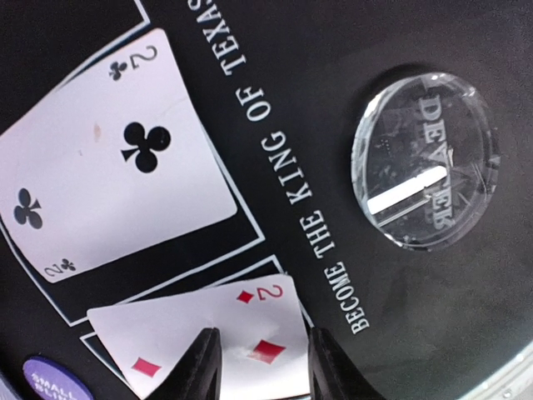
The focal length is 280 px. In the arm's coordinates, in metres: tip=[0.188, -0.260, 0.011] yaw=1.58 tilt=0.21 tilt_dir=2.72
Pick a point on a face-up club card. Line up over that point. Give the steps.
Face-up club card: pixel (110, 174)
Going straight down, the gripper lands at: (264, 334)
Error right in the image ≈ -0.046 m
Error up in the image ≈ 0.061 m
Image right, in the arm's axes = (cos(yaw), sin(yaw)) = (cos(1.58), sin(1.58)) = (-0.009, 1.000)
Image up, in the arm's axes = (-sin(yaw), cos(yaw)) = (-1.000, -0.009)
Move = error right * image right + error up * image up = -0.046 * (-0.009, 1.000) + 0.061 * (-1.000, -0.009) = (-0.061, -0.047) m
Goal = tip + move = (0.188, -0.260) + (-0.061, -0.047) = (0.127, -0.307) m
Distance to move = sqrt((-0.061)^2 + (-0.047)^2) = 0.077 m
Lined up before moving (within 0.02 m)? 0.077 >= 0.02, so no
